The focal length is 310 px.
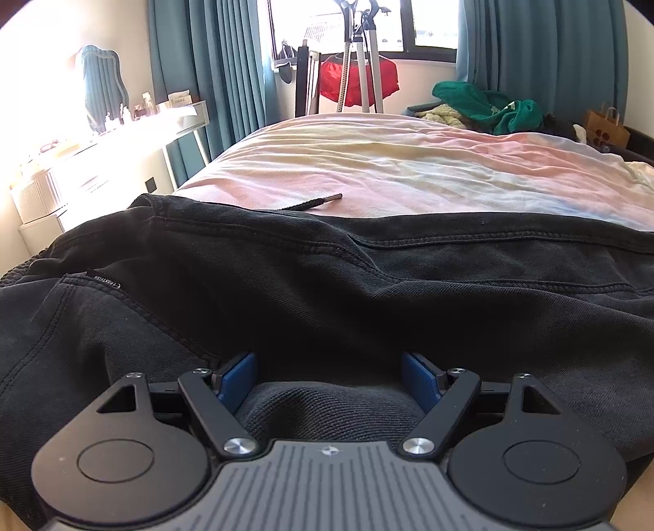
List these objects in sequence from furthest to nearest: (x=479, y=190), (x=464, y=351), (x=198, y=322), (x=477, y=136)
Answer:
(x=477, y=136)
(x=479, y=190)
(x=198, y=322)
(x=464, y=351)

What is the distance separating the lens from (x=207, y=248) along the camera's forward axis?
0.608 feet

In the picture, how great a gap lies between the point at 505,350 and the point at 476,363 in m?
0.018

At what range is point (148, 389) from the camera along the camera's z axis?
0.080 m

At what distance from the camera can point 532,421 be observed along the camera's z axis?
61 millimetres

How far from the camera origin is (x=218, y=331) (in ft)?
0.568

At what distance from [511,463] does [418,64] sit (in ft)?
6.565

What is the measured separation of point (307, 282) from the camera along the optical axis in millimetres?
176

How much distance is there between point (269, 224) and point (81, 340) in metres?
0.144

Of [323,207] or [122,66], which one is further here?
[122,66]

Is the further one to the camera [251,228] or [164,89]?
[164,89]

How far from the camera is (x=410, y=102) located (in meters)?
1.575

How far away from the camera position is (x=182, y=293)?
17.8 cm

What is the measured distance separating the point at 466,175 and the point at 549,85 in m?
1.686

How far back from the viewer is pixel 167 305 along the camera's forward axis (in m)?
0.173

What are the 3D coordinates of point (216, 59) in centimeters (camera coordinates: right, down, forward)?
(-70.6, -140.1, 140.9)

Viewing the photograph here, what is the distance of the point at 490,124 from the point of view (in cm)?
121.1

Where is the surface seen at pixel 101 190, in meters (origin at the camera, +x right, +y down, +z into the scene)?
(-0.906, -0.372, 0.913)

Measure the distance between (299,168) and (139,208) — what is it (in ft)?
0.866

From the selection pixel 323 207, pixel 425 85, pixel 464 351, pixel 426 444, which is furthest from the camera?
pixel 425 85

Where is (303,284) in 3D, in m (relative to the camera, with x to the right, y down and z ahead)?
(-0.016, 0.000, 0.176)

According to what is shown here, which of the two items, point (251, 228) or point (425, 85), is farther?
point (425, 85)

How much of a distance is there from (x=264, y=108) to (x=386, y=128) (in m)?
1.361
